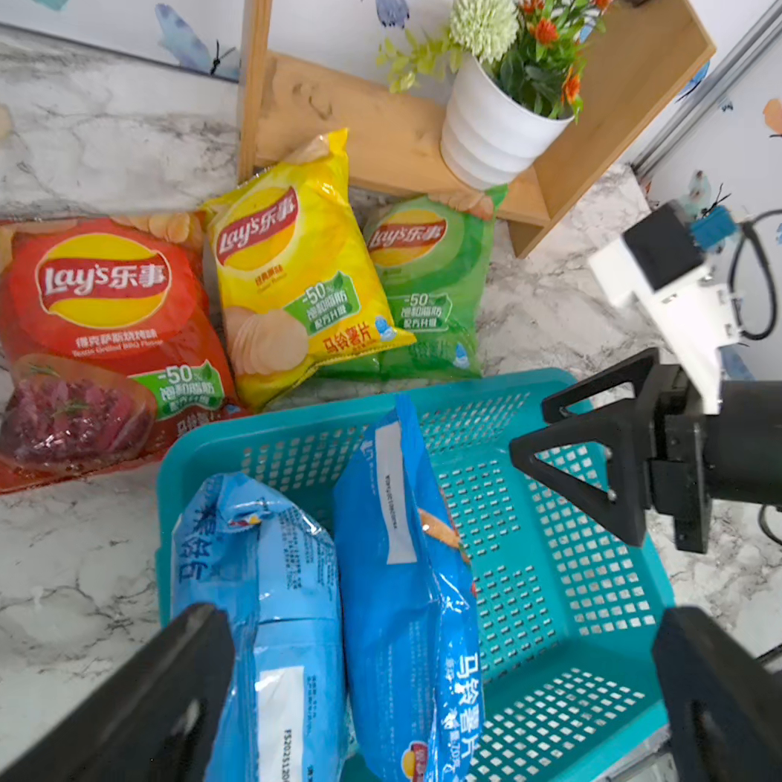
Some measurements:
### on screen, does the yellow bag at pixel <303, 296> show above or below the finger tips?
Above.

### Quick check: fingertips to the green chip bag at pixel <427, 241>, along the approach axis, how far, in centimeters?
38.8cm.

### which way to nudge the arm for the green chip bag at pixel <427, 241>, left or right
Left.

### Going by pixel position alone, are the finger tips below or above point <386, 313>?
Below.

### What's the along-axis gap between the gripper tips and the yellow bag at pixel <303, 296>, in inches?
11.7in.

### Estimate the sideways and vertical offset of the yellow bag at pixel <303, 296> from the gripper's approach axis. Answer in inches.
Left 4.2in / down 2.2in.

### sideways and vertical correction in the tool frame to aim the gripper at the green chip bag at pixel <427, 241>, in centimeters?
Left 1.2cm / down 4.0cm.

